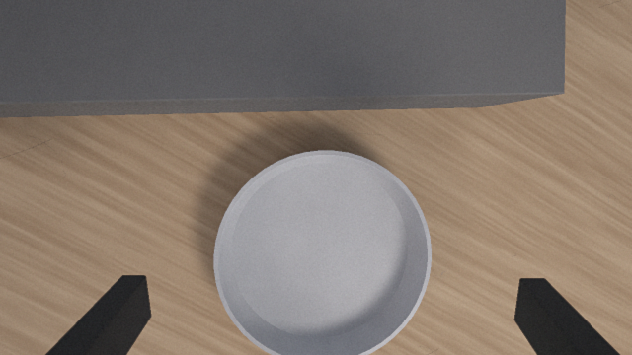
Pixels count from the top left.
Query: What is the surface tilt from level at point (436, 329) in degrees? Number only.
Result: 0
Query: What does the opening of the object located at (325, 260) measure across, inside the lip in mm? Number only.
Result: 87
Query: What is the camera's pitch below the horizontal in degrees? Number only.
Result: 82
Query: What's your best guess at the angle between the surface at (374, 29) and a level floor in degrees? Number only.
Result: 0
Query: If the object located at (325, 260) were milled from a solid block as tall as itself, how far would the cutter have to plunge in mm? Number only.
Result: 15
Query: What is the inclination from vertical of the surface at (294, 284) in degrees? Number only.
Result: 90
